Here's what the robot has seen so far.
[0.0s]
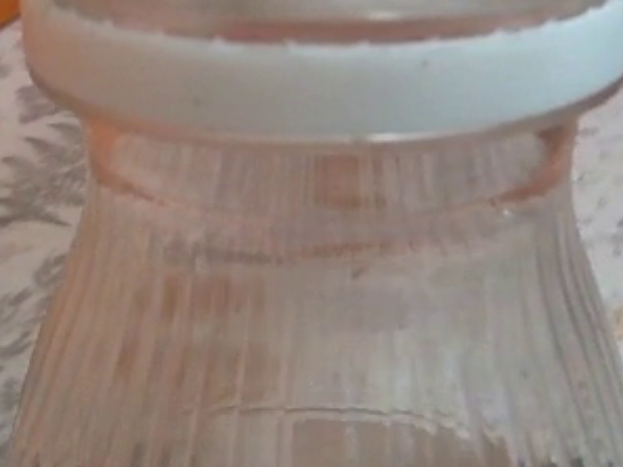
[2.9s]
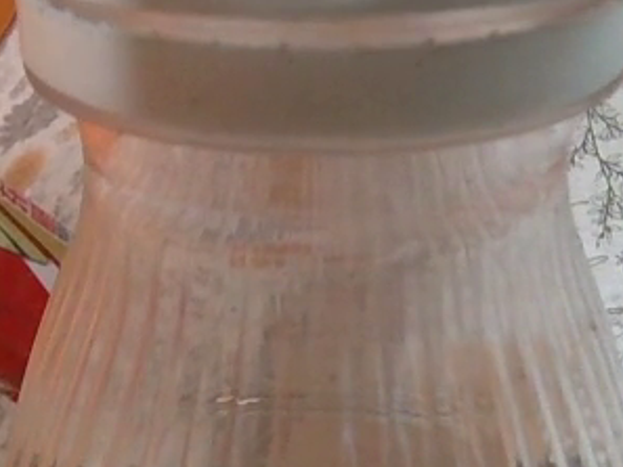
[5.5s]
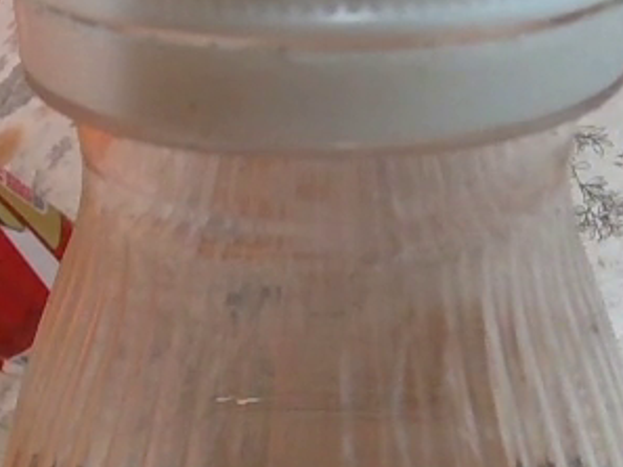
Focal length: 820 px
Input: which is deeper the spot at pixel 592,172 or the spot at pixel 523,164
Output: The spot at pixel 592,172.
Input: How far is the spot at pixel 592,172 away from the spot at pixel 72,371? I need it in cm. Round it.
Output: Around 23 cm.
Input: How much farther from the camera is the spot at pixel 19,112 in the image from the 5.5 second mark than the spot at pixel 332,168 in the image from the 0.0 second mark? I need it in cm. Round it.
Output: 44 cm.
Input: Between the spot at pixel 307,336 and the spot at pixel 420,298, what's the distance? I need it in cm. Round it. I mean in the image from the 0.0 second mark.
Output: Around 1 cm.
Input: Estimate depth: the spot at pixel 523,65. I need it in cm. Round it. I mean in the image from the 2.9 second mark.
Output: Around 6 cm.
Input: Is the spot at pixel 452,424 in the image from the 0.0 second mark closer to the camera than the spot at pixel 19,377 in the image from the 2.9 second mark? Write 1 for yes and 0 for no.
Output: 1
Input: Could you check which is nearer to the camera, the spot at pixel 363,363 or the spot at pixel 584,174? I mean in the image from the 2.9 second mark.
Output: The spot at pixel 363,363.
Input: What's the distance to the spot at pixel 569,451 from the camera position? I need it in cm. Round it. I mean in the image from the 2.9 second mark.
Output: Around 7 cm.
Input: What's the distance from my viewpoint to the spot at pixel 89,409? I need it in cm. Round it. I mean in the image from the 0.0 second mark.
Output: Around 7 cm.
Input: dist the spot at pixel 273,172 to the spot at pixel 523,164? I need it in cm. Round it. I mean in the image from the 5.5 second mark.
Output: Around 2 cm.
